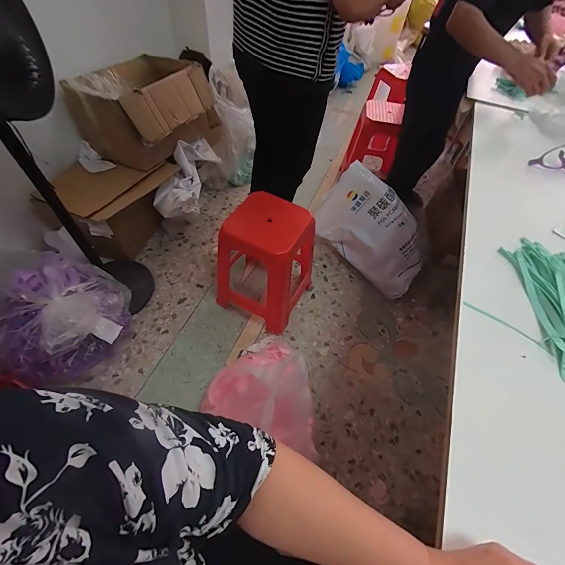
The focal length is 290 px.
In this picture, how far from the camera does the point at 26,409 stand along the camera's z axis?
17.8 cm

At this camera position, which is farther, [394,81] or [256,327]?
[394,81]

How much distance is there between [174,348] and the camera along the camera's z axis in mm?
1212

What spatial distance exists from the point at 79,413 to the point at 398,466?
1.113m

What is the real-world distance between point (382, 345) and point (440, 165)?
1.784m

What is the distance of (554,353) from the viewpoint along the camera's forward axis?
460 mm

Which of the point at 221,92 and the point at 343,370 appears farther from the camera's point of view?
the point at 221,92

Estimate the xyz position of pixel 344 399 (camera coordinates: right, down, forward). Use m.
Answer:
(0.245, 0.463, 1.142)

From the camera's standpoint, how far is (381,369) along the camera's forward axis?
1222 mm

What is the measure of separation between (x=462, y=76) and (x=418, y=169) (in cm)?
48.7

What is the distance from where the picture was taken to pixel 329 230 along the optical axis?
150.6cm

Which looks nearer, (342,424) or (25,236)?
(342,424)

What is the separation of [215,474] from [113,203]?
129.1 centimetres

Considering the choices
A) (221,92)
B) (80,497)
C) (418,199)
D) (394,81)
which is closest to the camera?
(80,497)

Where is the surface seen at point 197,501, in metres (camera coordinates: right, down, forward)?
(-0.074, 0.191, 0.251)

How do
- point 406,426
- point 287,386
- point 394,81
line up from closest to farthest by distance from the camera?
point 287,386 → point 406,426 → point 394,81

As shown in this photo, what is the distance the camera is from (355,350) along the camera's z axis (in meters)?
1.280

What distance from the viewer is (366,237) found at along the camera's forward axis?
142.5cm

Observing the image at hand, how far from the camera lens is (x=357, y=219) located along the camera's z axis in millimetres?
1426

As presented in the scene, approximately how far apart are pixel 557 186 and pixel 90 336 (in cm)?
154.4

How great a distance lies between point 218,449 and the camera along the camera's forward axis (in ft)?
0.934

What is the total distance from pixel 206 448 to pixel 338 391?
3.228ft

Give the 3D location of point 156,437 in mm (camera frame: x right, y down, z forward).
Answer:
(-103, 127, 236)
